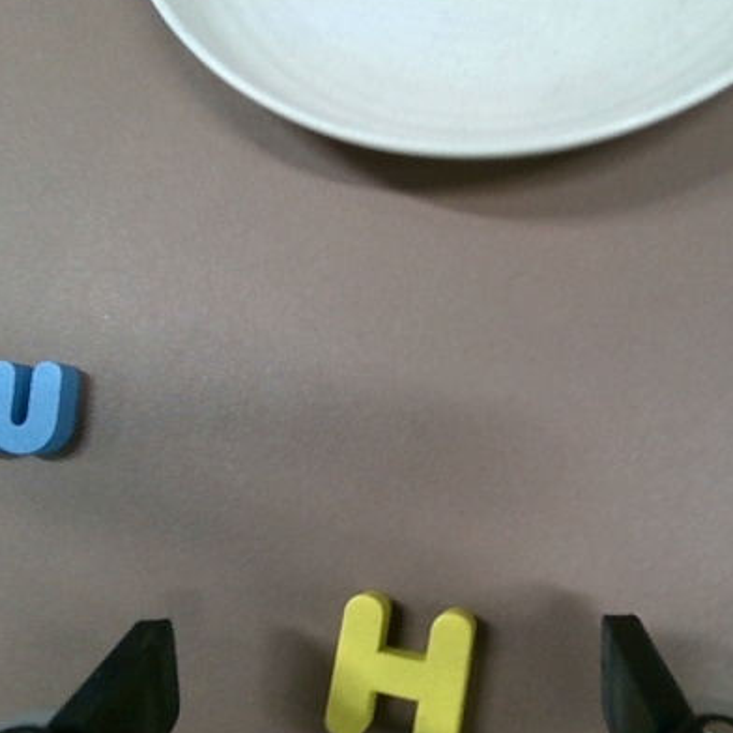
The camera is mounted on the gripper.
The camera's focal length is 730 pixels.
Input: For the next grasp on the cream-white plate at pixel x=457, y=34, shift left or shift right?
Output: right
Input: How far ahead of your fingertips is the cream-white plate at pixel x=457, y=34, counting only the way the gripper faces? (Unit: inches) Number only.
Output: 1.7
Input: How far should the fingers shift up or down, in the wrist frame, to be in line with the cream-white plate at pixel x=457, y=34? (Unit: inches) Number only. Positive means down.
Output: -5.6
